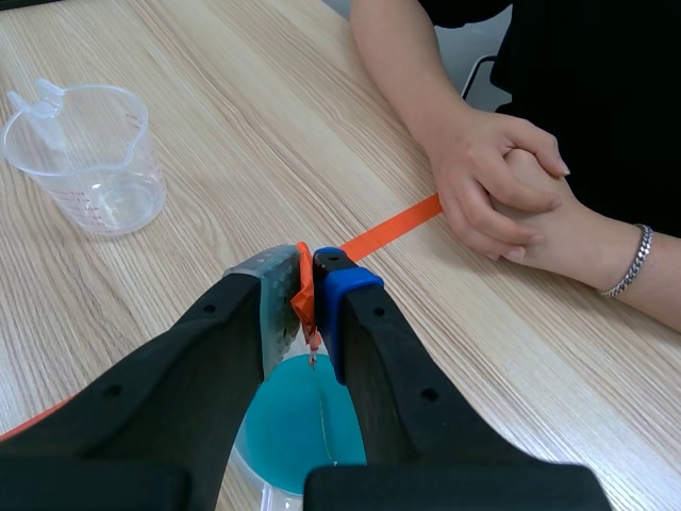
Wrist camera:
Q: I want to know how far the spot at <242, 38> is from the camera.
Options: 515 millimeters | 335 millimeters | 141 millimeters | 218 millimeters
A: 515 millimeters
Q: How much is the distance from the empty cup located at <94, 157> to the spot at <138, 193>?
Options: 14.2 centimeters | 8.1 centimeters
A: 8.1 centimeters
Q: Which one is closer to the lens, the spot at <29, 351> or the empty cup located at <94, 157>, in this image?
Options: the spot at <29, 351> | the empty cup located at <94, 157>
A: the spot at <29, 351>
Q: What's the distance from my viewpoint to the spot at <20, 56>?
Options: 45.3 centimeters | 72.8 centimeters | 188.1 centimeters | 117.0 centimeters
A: 45.3 centimeters
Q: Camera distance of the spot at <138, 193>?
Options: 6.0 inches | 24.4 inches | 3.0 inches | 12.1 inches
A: 12.1 inches
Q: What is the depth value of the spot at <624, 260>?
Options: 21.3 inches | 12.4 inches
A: 12.4 inches
